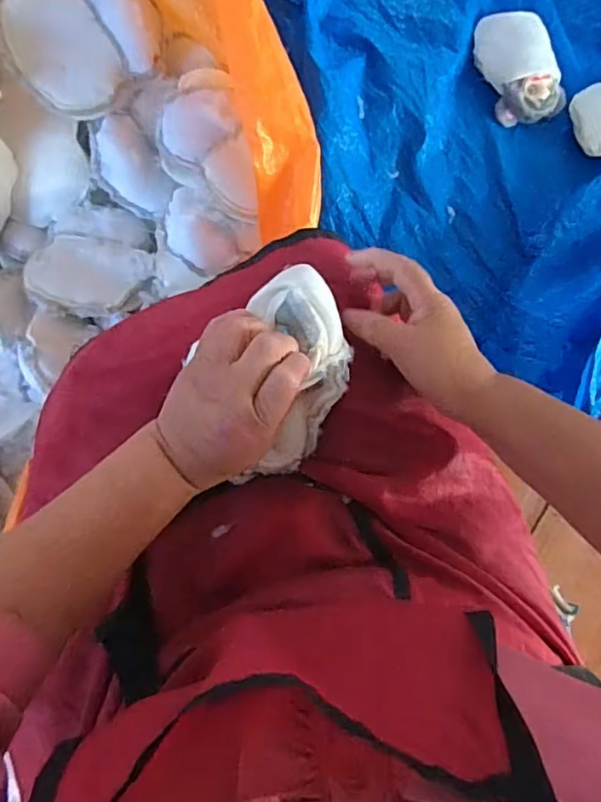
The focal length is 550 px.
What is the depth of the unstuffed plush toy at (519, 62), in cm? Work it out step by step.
Edge pixels: (499, 12), (535, 123)
Real size ≈ 18.7 cm
Size in the image = √((535 − 499)² + (123 − 12)²) = 117 px
Depth = focal length × real size / size in the image = 550 × 18.7 / 117 = 87.9 cm
